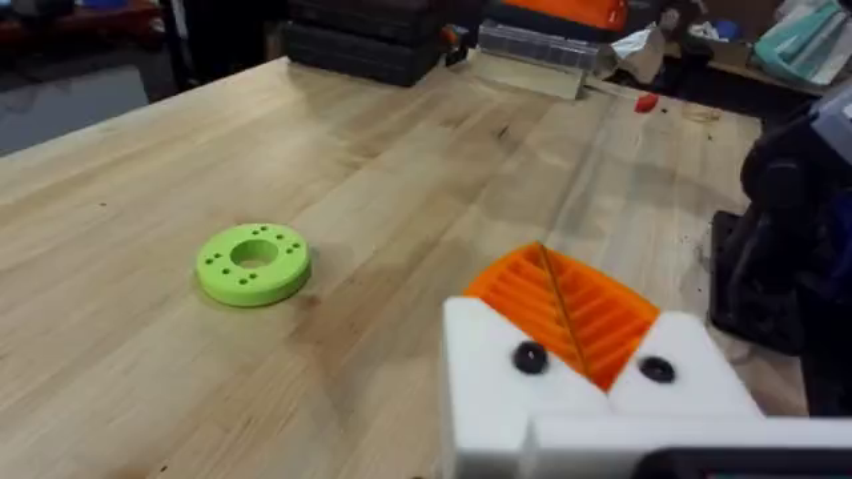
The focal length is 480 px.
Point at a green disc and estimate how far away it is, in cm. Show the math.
Location: (253, 264)
Endpoints: (196, 264), (309, 264)
Apparent span = 309 - 196 = 113 px
Real span ≈ 8.8 cm
Distance from the camera = focal length · real span / apparent span = 480 · 8.8 / 113 = 37.4 cm
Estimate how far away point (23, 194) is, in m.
0.47
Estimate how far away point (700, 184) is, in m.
0.62
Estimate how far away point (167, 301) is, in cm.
37.9
